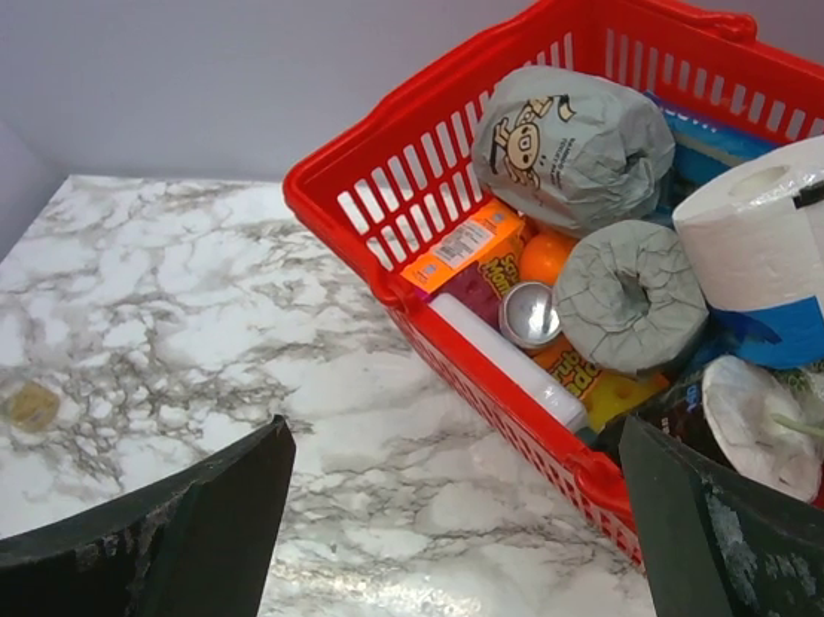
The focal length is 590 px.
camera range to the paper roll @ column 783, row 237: 31.4 cm
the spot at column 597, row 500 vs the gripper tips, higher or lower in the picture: lower
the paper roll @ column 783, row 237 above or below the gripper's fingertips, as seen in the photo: above
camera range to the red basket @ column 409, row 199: 47.5 cm
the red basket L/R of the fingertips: left
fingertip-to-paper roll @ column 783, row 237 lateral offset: right by 17.3 cm
